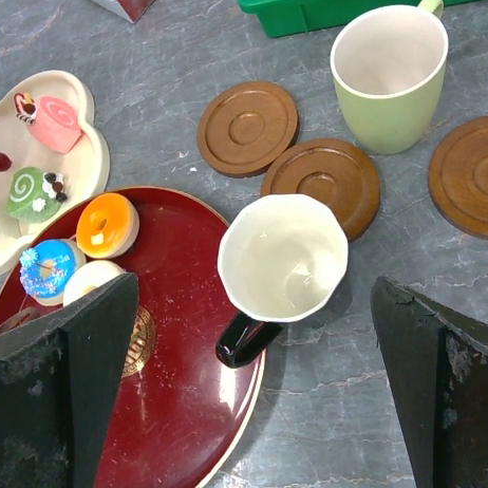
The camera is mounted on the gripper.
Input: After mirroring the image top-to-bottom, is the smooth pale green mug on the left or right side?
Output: right
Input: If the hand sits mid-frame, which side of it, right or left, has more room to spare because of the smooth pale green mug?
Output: left
